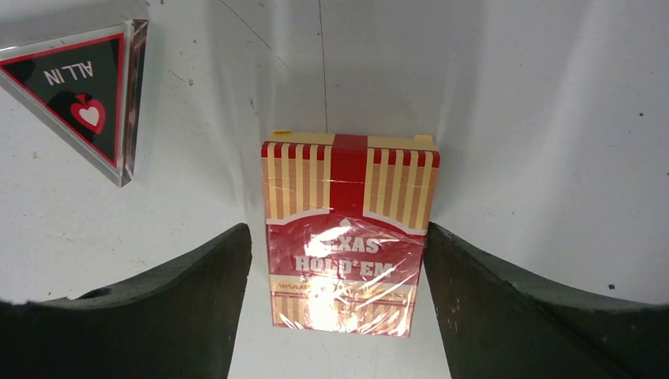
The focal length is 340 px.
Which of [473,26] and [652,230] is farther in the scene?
[652,230]

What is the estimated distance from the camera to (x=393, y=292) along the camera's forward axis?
0.484 feet

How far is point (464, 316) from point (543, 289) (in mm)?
30

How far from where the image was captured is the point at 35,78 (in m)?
0.133

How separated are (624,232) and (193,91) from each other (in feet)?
0.641

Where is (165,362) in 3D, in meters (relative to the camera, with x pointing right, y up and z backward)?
(-0.038, -0.038, -0.075)

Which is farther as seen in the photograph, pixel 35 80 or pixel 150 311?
pixel 35 80

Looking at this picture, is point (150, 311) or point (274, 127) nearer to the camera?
point (150, 311)

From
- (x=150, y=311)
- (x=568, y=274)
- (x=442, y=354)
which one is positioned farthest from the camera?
(x=442, y=354)

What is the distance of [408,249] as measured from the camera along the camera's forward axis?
13.7cm

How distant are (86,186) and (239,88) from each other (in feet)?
0.305

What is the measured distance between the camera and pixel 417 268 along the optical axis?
141 mm

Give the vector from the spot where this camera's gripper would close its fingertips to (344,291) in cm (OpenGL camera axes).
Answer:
(0.4, -2.7, 0.0)

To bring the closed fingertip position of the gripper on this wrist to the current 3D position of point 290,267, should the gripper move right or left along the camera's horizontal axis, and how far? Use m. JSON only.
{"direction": "left", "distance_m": 0.019}

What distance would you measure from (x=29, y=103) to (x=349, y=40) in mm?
133

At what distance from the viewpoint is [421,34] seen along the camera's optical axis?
122 millimetres

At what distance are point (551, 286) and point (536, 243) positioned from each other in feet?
0.284

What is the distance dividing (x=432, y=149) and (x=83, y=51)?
0.452ft

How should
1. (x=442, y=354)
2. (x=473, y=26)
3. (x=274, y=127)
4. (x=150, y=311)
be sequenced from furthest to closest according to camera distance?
(x=442, y=354) > (x=274, y=127) > (x=473, y=26) > (x=150, y=311)

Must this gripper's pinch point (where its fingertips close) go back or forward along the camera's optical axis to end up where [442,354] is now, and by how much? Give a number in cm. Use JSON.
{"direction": "forward", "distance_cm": 4.1}

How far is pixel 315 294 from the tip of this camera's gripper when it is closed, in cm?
3.0

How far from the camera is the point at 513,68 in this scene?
0.407ft

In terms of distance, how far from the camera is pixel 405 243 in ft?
0.448

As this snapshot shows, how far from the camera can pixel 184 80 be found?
0.136m

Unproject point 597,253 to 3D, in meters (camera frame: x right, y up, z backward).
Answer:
(0.120, -0.029, -0.155)

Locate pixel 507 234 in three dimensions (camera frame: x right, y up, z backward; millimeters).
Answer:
(78, -20, -154)

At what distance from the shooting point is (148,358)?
0.225ft
